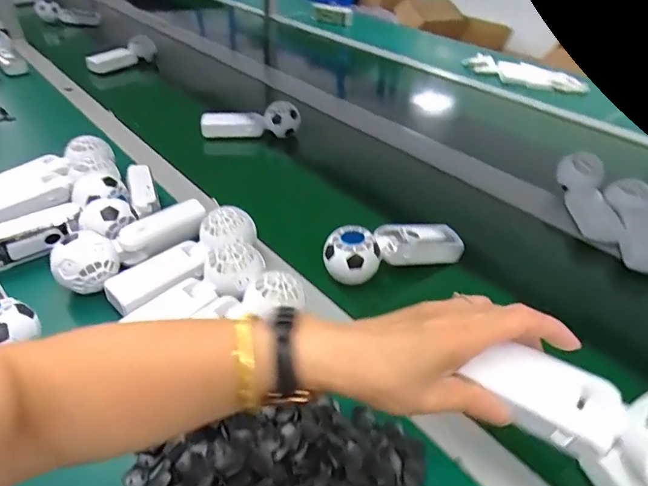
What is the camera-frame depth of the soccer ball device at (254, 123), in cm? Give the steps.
Opposite edges: (200, 119), (300, 119)
Physical size across the line of sight ≈ 17.9 cm
Size in pixels = 300 - 200 = 100 px
Focal length ≈ 460 px
Depth = focal length · physical size / size in pixels = 460 · 17.9 / 100 = 82.3 cm
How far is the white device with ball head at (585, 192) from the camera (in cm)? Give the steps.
Opposite edges: (578, 151), (608, 245)
Physical size across the line of sight ≈ 14.3 cm
Size in pixels = √((608 - 578)² + (245 - 151)²) = 99 px
Depth = focal length · physical size / size in pixels = 460 · 14.3 / 99 = 66.4 cm
